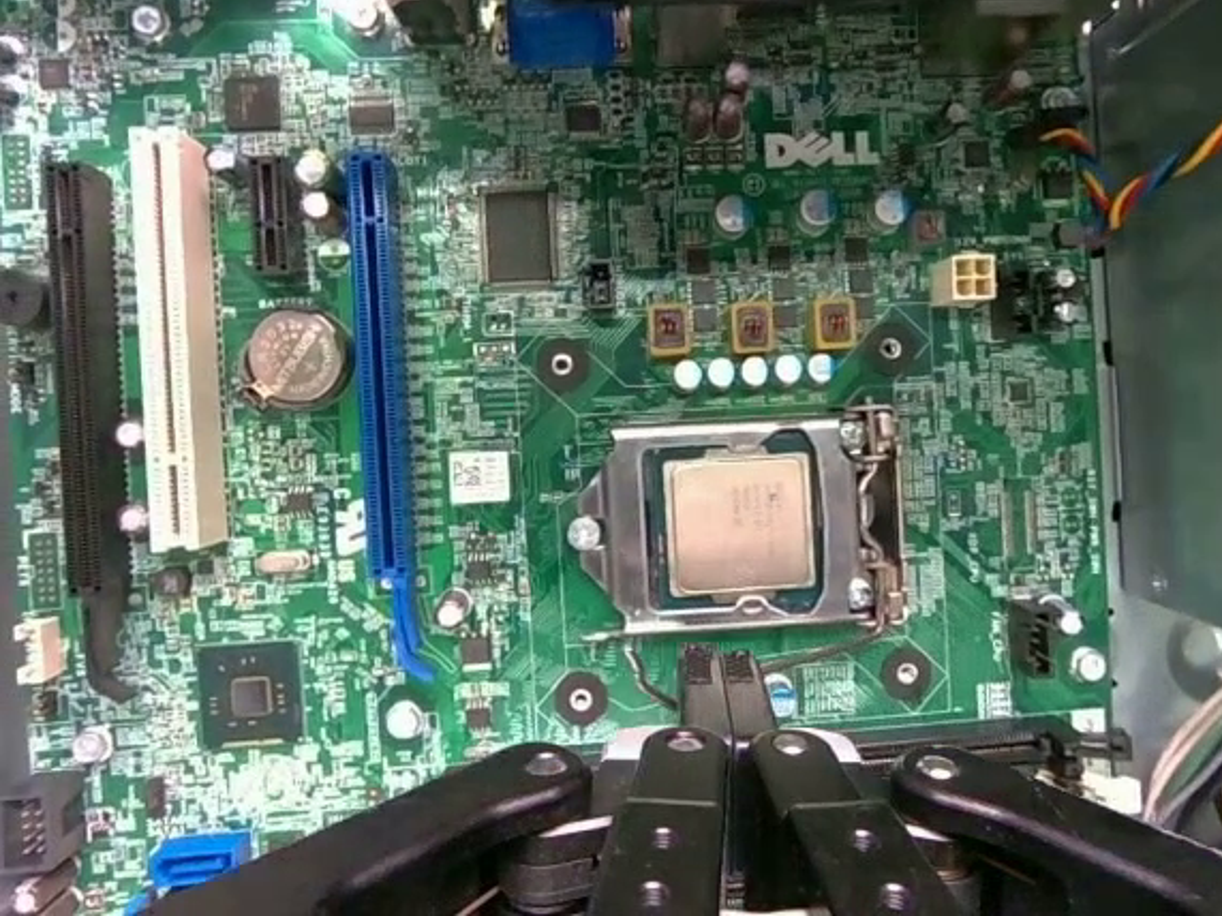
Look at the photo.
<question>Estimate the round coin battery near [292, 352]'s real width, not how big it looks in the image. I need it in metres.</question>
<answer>It's about 0.022 metres across.</answer>
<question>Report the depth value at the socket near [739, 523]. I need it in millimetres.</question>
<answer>The depth is 187 millimetres.</answer>
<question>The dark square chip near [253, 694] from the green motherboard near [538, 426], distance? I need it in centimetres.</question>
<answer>roughly 8.6 centimetres</answer>
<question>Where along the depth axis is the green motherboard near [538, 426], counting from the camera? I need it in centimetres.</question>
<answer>Looks like 19.0 centimetres.</answer>
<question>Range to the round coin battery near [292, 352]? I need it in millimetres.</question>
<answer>181 millimetres, roughly.</answer>
